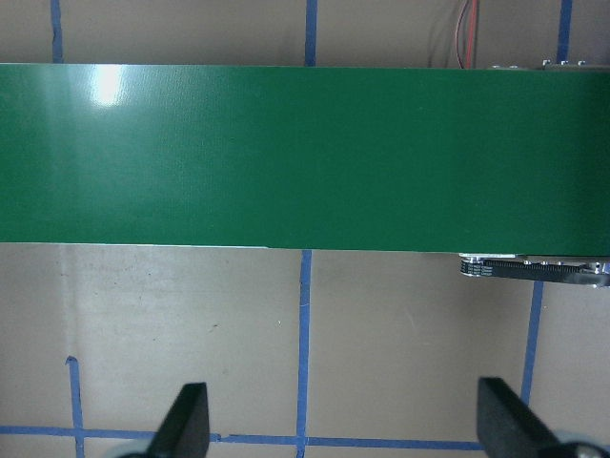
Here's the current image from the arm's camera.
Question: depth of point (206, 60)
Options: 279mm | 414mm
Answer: 414mm

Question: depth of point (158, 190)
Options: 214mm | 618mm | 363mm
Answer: 363mm

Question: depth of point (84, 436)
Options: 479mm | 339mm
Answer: 479mm

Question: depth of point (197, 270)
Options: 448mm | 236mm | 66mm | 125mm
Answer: 448mm

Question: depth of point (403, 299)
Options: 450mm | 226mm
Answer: 450mm

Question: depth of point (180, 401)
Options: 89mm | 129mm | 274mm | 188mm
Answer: 129mm

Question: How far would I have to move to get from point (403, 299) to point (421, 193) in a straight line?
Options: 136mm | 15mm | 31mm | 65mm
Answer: 136mm

